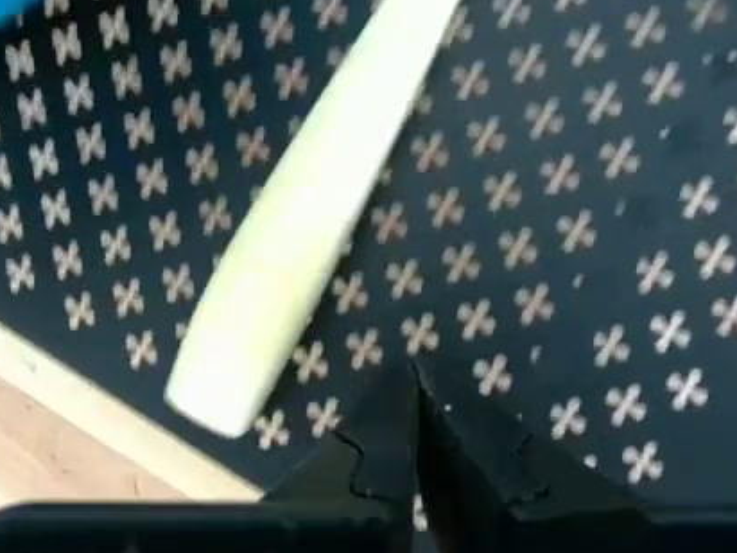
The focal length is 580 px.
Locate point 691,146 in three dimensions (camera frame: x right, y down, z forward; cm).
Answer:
(6.0, -2.4, 11.0)

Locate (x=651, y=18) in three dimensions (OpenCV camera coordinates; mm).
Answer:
(54, -49, 111)

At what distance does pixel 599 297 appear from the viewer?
110mm

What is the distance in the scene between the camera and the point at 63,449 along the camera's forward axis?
0.265 metres

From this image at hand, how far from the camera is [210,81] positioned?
0.120 m

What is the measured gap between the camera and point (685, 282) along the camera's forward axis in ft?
0.358

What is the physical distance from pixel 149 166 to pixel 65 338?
4.1cm

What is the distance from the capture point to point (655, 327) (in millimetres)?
109

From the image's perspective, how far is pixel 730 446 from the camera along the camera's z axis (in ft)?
0.353

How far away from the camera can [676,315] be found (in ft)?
0.358

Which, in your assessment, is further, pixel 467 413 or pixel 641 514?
pixel 467 413

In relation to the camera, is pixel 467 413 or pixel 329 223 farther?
pixel 329 223

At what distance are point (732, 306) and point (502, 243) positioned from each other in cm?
4.3

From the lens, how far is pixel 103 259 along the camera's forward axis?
0.398 ft

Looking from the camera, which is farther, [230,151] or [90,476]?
[90,476]

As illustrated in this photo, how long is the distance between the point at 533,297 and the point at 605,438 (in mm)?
30

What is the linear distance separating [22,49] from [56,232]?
1.63 inches

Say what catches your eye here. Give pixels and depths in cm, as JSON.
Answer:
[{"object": "shelf", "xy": [619, 191], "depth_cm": 11.1}, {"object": "knife", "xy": [312, 209], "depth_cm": 10.9}]
